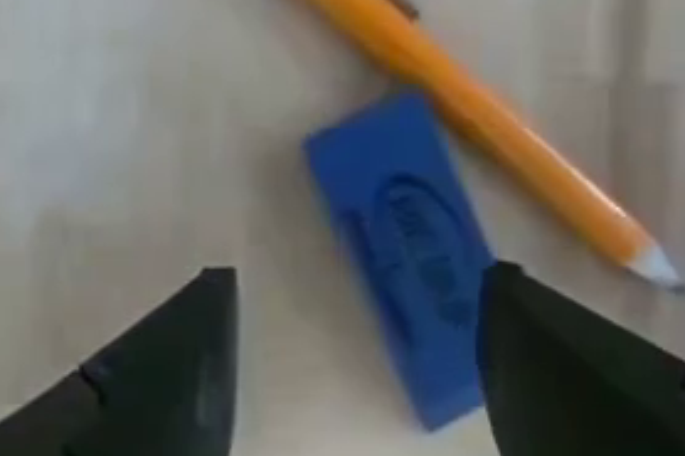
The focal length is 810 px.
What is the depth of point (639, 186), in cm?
13.7
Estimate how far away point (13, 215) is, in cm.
12.6
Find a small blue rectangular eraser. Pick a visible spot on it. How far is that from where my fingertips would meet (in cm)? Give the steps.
Where the fingertips would meet: pixel (374, 313), depth ≈ 10.9 cm
Small blue rectangular eraser: pixel (400, 255), depth ≈ 12.0 cm
Ahead = object depth − fingertip depth = 12.0 − 10.9 = 1.1 cm
Right of the fingertips ≈ 0.5 cm
Down from the fingertips ≈ -0.7 cm
Distance = √(ahead² + right² + down²) = √(1.1² + 0.5² + (-0.7)²) = 1.4 cm
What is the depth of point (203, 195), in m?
0.129
